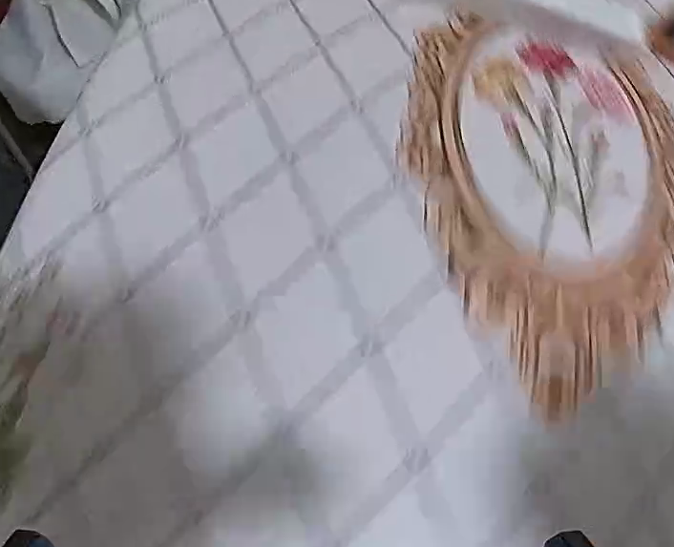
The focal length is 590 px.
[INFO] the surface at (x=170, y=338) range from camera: 283 mm
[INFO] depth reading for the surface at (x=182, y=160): 333 mm
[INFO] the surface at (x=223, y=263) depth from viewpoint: 304 mm
